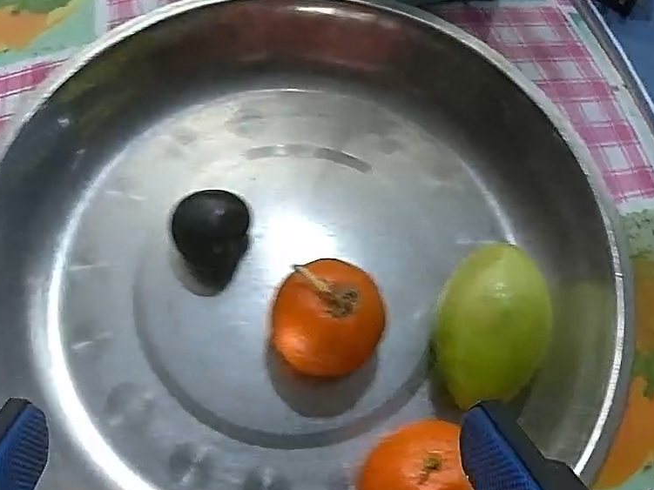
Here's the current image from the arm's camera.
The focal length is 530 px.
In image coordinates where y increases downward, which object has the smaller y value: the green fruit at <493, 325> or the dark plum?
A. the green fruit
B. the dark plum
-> B
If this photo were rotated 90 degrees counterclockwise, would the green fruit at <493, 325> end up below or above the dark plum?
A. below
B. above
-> B
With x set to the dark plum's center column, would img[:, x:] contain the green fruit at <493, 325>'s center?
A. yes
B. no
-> A
